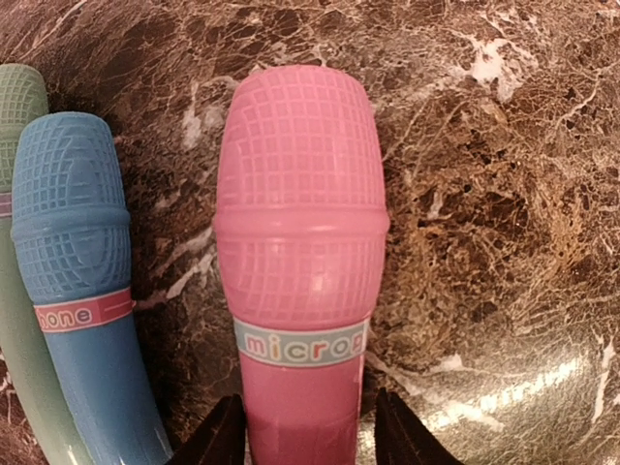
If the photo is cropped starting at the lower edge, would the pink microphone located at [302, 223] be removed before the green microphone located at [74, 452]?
no
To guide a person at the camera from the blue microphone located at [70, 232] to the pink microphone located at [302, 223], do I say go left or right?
right
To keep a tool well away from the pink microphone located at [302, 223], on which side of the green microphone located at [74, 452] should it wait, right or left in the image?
left
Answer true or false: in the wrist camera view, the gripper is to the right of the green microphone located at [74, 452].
true
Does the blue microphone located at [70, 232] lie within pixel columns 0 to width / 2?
yes
